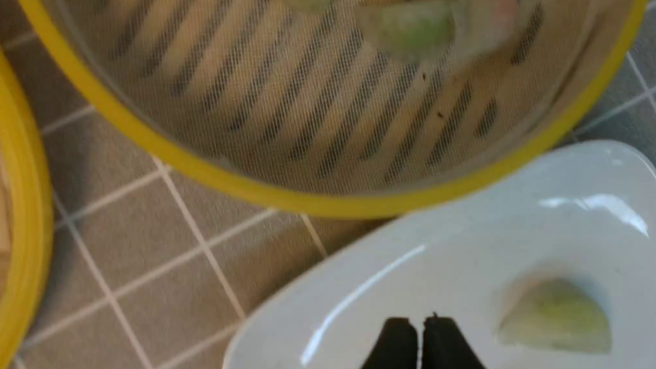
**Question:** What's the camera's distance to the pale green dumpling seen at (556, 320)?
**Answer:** about 0.279 meters

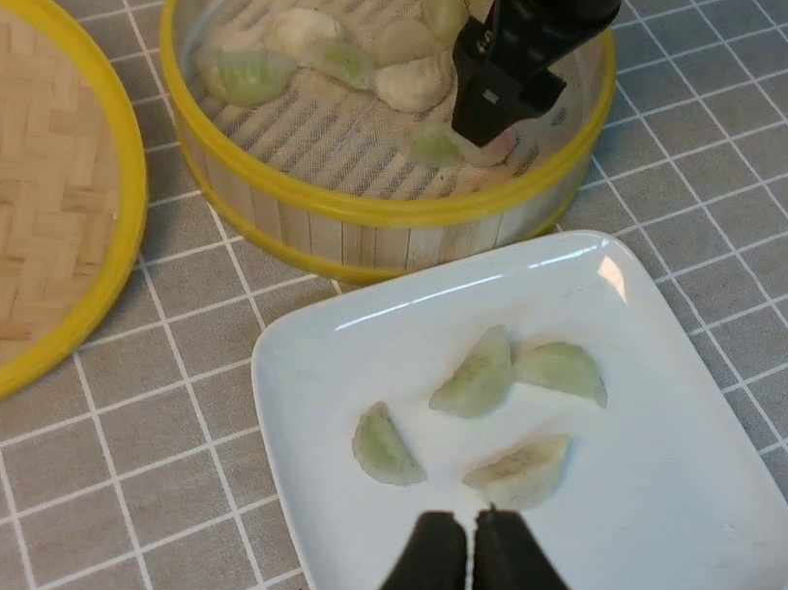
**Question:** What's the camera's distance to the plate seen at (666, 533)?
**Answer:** about 0.447 meters

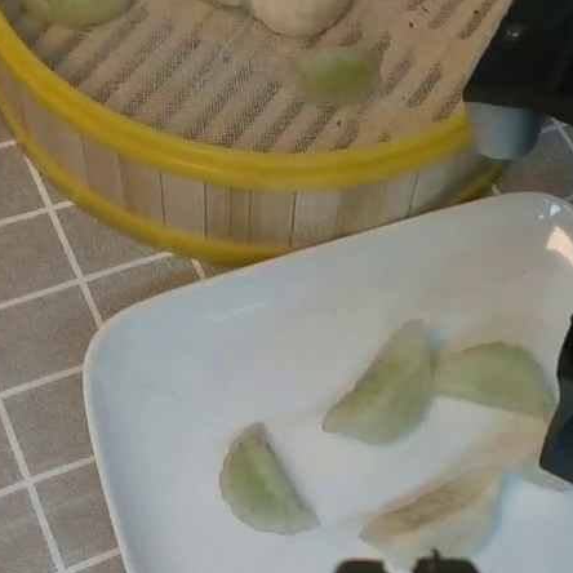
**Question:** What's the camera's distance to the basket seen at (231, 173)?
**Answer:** about 0.442 meters

